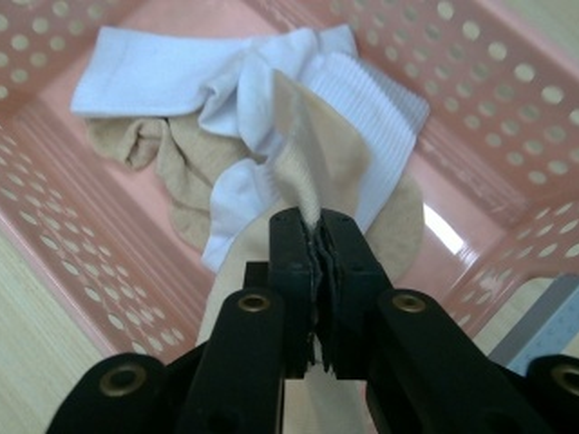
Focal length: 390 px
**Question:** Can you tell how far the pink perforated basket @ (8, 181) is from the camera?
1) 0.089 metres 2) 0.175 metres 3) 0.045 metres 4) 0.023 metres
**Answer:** 2

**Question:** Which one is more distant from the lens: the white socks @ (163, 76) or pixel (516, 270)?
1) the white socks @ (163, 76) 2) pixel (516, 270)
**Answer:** 1

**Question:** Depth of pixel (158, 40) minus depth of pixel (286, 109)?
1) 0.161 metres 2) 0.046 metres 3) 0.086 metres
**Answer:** 3

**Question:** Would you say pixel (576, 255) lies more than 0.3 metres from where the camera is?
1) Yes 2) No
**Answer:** 2

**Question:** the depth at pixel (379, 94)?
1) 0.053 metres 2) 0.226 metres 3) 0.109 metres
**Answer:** 2

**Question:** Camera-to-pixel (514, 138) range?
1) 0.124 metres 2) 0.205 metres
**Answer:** 2

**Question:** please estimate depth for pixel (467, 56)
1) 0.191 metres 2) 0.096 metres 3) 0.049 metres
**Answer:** 1

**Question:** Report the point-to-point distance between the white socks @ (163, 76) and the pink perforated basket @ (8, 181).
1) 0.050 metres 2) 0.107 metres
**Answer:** 2

